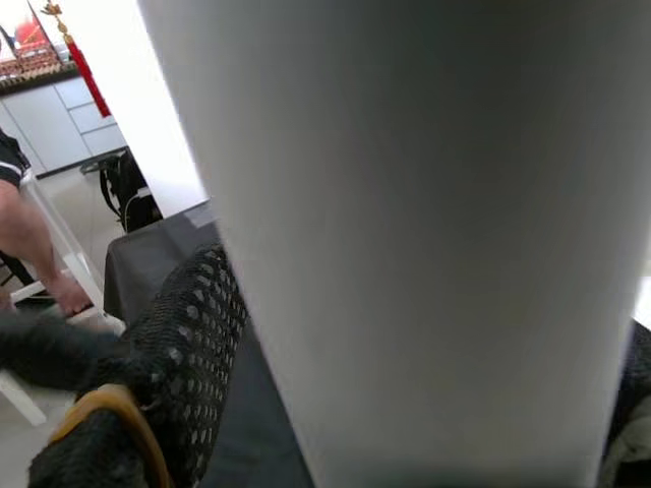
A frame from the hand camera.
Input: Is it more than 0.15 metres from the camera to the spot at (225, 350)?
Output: No
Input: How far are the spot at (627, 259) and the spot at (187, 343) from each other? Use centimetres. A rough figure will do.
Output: Around 6 centimetres, point to point.
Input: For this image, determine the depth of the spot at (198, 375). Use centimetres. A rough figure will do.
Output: The spot at (198, 375) sits about 6 centimetres away.
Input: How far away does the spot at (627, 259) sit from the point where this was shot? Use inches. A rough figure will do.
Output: Somewhere near 2 inches.
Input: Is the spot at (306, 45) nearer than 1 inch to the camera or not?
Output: No
